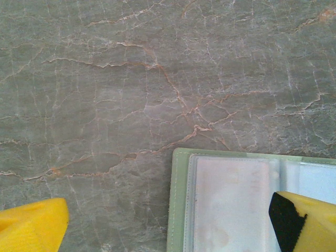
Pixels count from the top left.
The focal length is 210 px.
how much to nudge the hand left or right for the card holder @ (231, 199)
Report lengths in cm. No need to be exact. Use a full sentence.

Measured left/right from the fingertips, the card holder @ (231, 199) sits 5 cm right.

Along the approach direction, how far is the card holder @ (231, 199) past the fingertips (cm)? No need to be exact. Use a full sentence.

In the pointing direction, the distance still to close between the jaws and the card holder @ (231, 199) is 5 cm.

